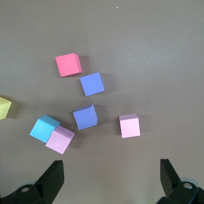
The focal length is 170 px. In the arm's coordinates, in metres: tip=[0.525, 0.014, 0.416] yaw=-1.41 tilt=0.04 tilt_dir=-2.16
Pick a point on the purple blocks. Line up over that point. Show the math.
Purple blocks: pixel (92, 84)
Where the gripper would land: (114, 102)
Error right in the picture ≈ -0.068 m
Error up in the picture ≈ 0.067 m
Picture right, in the arm's axes = (cos(yaw), sin(yaw)) = (cos(-1.41), sin(-1.41)) = (0.160, -0.987)
Picture up, in the arm's axes = (-sin(yaw), cos(yaw)) = (0.987, 0.160)
Move = error right × picture right + error up × picture up = -0.068 × (0.160, -0.987) + 0.067 × (0.987, 0.160) = (0.055, 0.078) m
Target = tip + move = (0.525, 0.014) + (0.055, 0.078) = (0.580, 0.092) m
Distance to move = √(0.055² + 0.078²) = 0.095 m
Lined up before moving (within 0.02 m)? 0.095 ≥ 0.02, so no
